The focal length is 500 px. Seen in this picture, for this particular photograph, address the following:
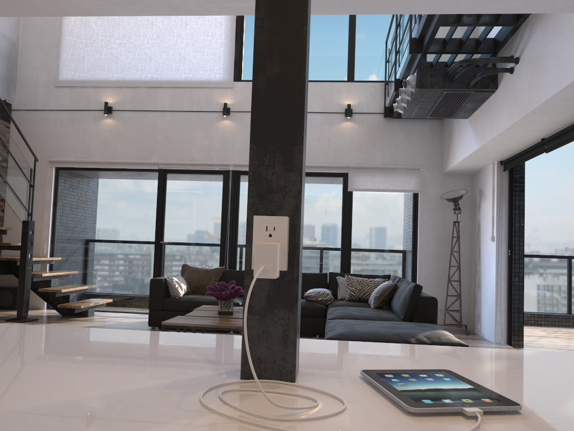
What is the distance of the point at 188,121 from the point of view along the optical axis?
703 centimetres

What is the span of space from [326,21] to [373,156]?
2.05m

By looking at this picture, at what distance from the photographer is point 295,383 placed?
865mm

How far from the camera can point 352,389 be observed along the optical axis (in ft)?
2.82

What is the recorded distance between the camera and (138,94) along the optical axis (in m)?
7.12

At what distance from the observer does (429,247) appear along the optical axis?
6634 mm

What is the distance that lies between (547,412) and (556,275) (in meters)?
7.73

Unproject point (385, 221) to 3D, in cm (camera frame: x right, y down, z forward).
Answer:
(134, -2, 679)

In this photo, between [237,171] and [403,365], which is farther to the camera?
[237,171]

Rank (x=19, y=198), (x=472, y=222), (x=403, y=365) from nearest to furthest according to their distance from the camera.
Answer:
(x=403, y=365) → (x=19, y=198) → (x=472, y=222)

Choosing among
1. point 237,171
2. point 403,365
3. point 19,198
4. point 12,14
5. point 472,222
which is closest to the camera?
point 403,365

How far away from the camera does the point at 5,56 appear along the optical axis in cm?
701

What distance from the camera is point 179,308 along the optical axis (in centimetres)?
563

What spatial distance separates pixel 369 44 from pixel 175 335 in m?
6.44

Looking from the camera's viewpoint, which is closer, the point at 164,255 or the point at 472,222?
the point at 472,222

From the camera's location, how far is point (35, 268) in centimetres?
660

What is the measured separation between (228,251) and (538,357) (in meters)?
5.87

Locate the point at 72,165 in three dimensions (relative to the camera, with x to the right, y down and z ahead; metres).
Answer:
(-3.08, -0.82, 7.12)

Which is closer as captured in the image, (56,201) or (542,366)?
(542,366)

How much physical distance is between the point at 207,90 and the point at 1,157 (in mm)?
2776

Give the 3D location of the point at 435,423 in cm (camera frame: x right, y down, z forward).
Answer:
(21, 28, 70)

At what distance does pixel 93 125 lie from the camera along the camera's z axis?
715cm

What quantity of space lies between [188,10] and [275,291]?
7.39 ft
